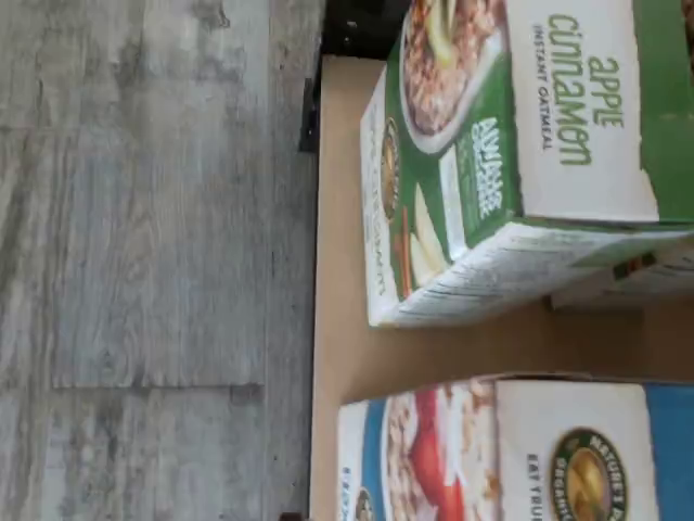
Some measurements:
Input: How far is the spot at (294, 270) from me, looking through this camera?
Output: About 0.457 m
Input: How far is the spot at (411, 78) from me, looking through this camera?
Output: About 0.274 m
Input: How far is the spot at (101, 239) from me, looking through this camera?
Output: About 0.444 m
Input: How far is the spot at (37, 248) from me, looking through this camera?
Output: About 0.437 m
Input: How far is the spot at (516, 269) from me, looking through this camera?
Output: About 0.230 m
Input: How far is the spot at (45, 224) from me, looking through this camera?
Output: About 0.442 m
